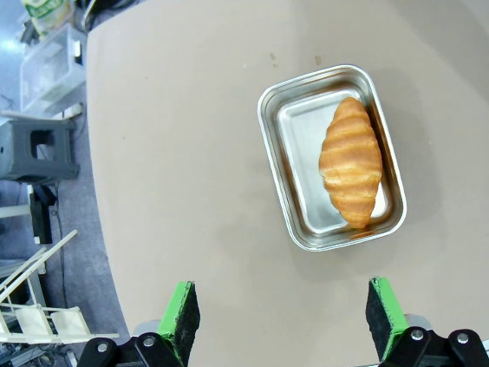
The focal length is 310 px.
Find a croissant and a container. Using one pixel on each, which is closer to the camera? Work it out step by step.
Croissant: pixel (350, 162), depth ≈ 32.2 cm
Container: pixel (296, 109), depth ≈ 37.2 cm
Compare the depths: 32.2 < 37.2
Closer: croissant
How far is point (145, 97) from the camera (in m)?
0.424
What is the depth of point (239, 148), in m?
0.397
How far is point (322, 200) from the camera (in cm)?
37.6
